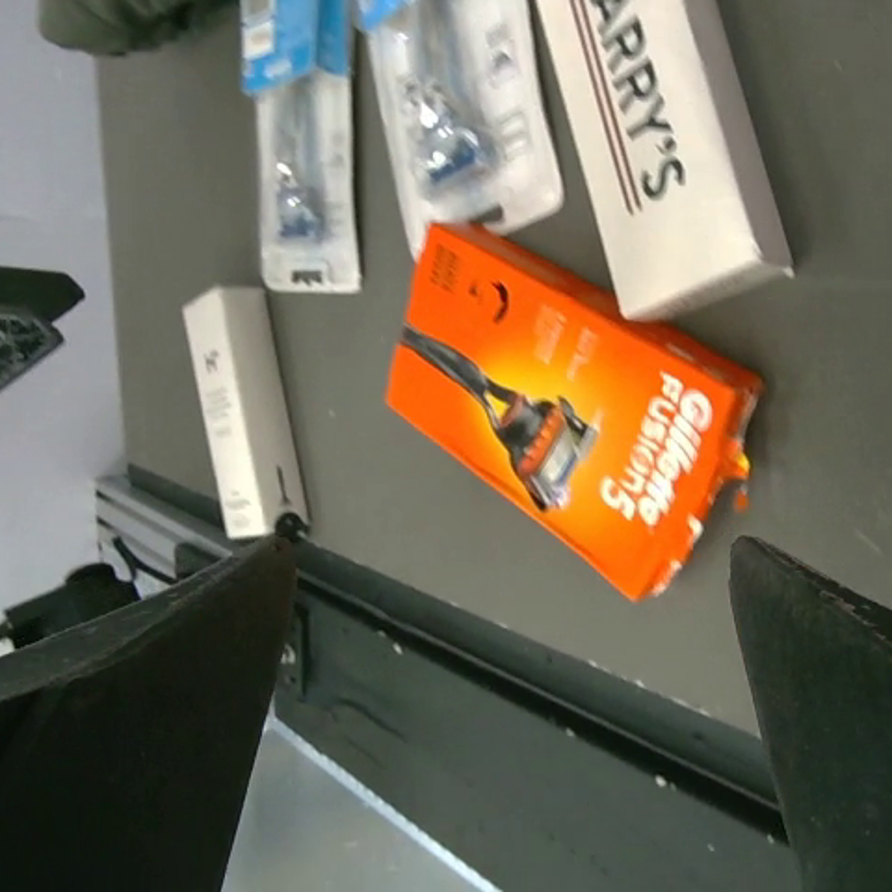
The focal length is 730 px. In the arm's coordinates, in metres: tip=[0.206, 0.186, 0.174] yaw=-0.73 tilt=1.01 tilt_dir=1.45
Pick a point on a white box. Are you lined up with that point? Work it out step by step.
White box: at (692, 236)
Going straight down, the gripper lands at: (807, 474)
Gap right in the image ≈ -0.029 m
Gap up in the image ≈ 0.083 m
Image right, in the arm's axes = (cos(yaw), sin(yaw)) = (cos(-0.73), sin(-0.73)) = (0.745, -0.667)
Image up, in the arm's axes = (-sin(yaw), cos(yaw)) = (0.667, 0.745)
Move = gap right × image right + gap up × image up = -0.029 × (0.745, -0.667) + 0.083 × (0.667, 0.745) = (0.034, 0.081) m
Goal = tip + move = (0.206, 0.186) + (0.034, 0.081) = (0.240, 0.267) m
Distance to move = √(0.034² + 0.081²) = 0.088 m
Lined up (within 0.02 m)? 0.088 ≥ 0.02, so no
